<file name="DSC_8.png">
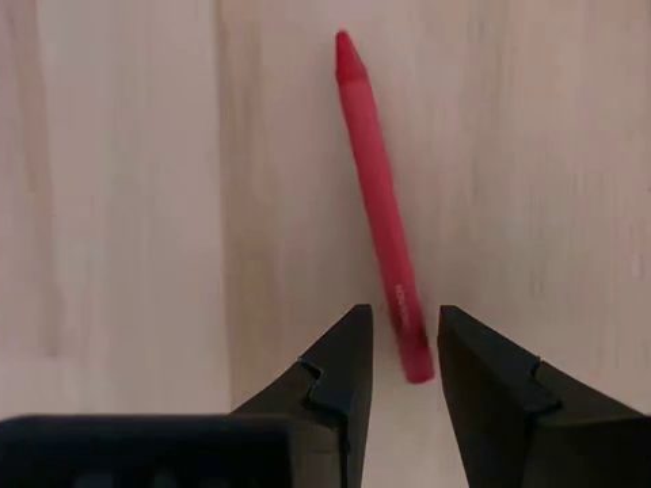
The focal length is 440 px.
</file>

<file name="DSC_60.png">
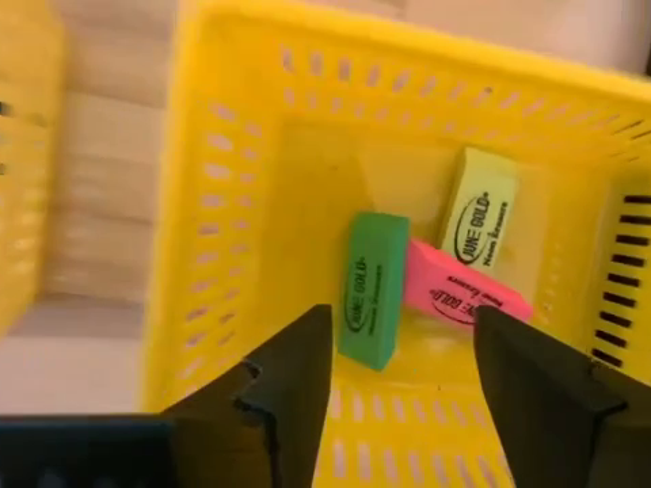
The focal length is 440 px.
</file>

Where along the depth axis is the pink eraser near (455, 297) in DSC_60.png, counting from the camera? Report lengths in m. 0.141 meters.
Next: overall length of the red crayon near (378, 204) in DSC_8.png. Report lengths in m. 0.087 meters.
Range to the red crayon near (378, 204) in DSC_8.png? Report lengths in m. 0.103 meters.
